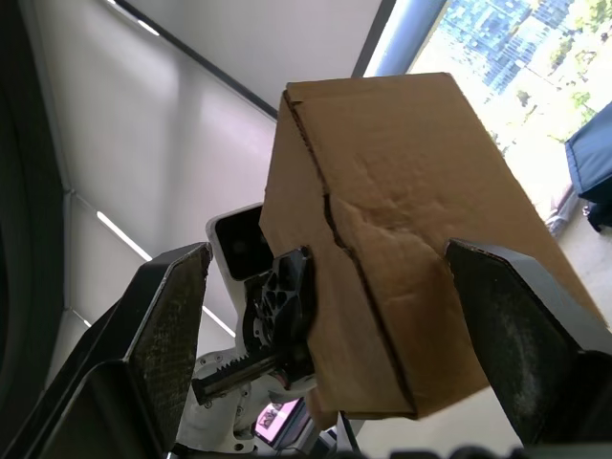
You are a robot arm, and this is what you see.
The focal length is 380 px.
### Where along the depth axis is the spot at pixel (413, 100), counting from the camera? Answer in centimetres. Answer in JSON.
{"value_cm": 12.9}

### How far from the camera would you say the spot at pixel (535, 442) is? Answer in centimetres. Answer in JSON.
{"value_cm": 6.8}

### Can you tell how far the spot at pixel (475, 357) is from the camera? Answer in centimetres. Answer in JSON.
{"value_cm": 9.6}

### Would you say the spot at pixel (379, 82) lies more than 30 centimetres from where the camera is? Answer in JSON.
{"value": false}

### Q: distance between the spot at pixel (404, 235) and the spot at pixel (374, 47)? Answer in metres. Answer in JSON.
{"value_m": 0.913}

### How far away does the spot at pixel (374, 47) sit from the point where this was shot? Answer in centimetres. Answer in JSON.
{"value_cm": 89.6}

